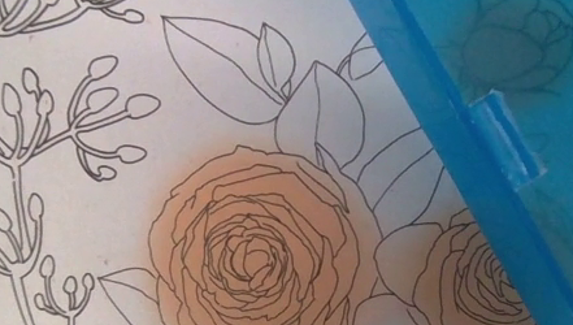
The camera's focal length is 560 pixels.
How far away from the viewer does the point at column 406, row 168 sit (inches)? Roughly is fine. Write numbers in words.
Four inches.

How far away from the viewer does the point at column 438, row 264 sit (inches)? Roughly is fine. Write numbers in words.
Four inches.

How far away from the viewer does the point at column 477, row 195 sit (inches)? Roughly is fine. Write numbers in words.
Three inches.

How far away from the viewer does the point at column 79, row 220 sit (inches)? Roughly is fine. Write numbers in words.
Four inches.

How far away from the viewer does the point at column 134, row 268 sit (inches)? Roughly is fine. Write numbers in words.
Four inches.

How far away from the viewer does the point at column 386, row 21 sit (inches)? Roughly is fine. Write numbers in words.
Four inches.

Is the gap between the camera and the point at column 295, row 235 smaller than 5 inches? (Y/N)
Y.

